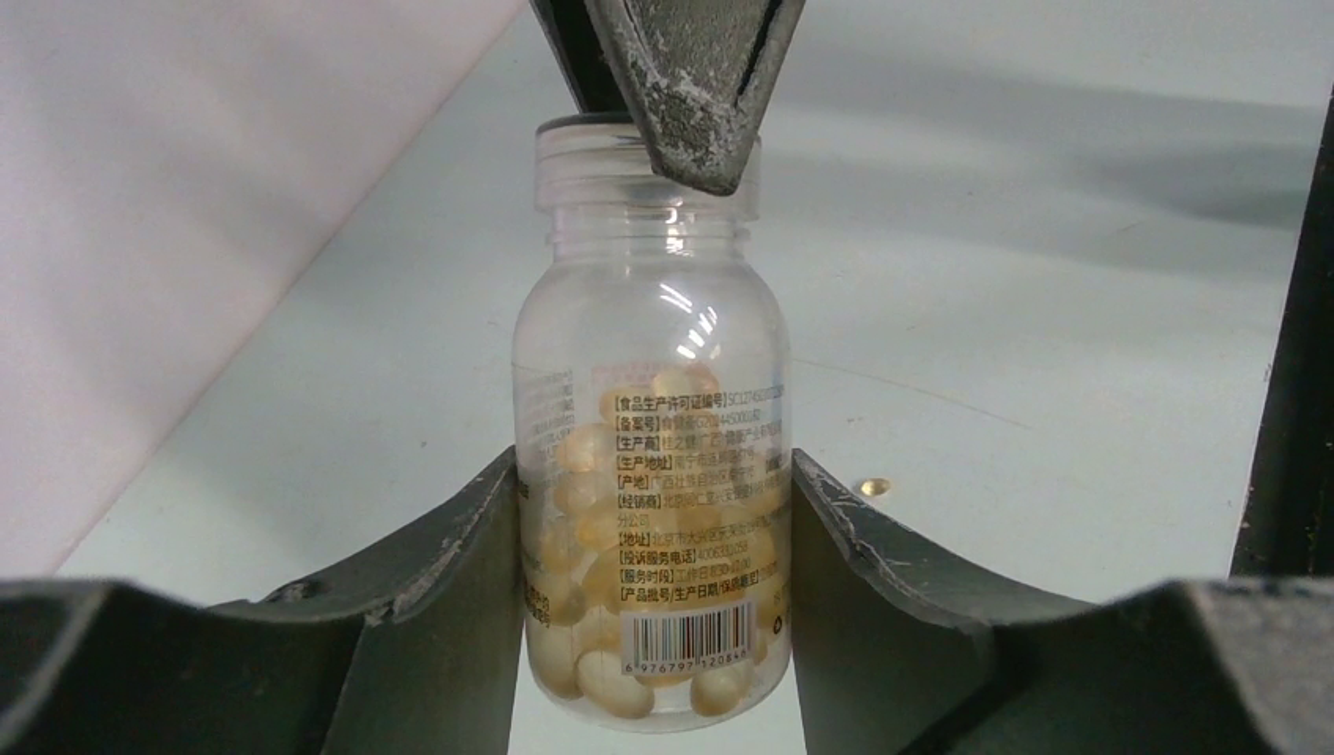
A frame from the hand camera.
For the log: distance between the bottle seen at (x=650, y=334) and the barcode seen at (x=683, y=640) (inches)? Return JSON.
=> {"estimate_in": 2.0}
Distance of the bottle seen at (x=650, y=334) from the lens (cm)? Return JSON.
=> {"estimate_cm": 10.6}
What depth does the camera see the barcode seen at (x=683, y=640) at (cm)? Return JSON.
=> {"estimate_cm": 10.9}
